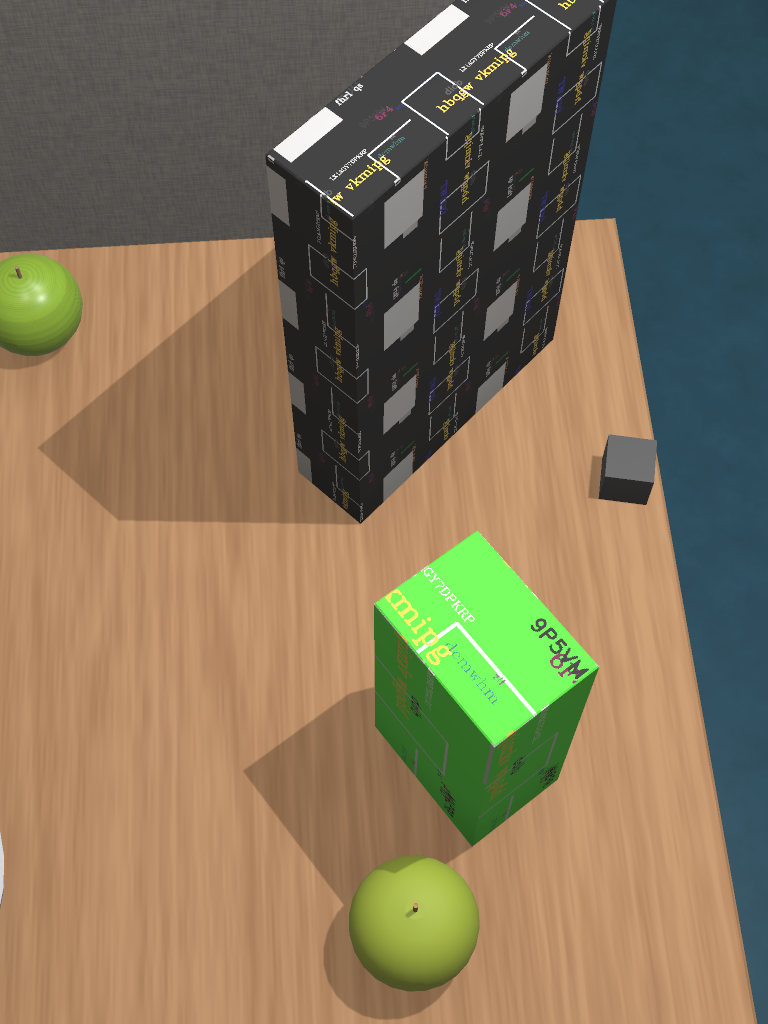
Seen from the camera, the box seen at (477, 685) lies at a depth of 67.3cm.
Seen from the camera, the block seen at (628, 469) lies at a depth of 89.6cm.
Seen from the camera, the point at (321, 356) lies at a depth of 77.3cm.
